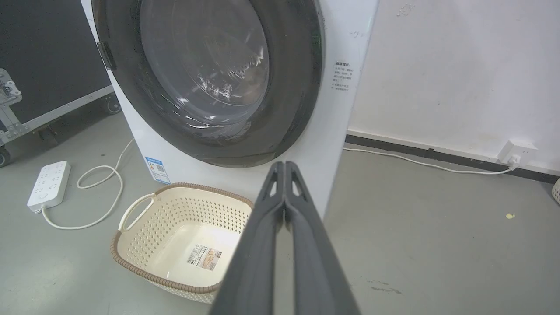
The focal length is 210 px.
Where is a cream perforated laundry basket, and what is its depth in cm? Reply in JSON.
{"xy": [176, 244], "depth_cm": 61.4}
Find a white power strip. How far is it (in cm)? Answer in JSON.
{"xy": [49, 188], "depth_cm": 74.1}
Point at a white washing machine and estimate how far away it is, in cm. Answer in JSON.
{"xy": [234, 71], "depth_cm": 46.1}
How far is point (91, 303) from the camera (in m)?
0.491
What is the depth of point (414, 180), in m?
0.851
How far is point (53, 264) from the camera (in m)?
0.560
